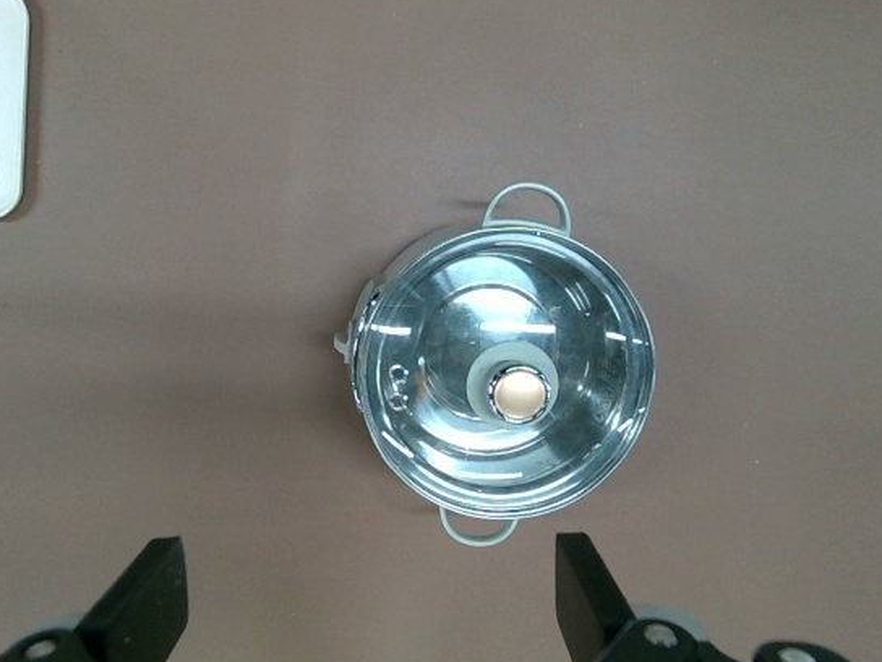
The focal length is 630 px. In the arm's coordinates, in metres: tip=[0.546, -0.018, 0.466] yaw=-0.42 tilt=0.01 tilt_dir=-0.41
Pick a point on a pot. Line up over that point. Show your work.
Pot: pixel (496, 348)
Going straight down, the gripper lands at: (388, 338)
Gap right in the image ≈ 0.082 m
Gap up in the image ≈ 0.000 m
Image right, in the arm's axes = (cos(yaw), sin(yaw)) = (cos(-0.42), sin(-0.42)) = (0.913, -0.408)
Image up, in the arm's axes = (-sin(yaw), cos(yaw)) = (0.408, 0.913)
Move = gap right * image right + gap up * image up = 0.082 * (0.913, -0.408) + 0.000 * (0.408, 0.913) = (0.075, -0.033) m
Goal = tip + move = (0.546, -0.018) + (0.075, -0.033) = (0.621, -0.051) m
Length of the move = sqrt(0.075^2 + (-0.033)^2) = 0.082 m
Lined up before the move (within 0.02 m)? 0.082 >= 0.02, so no
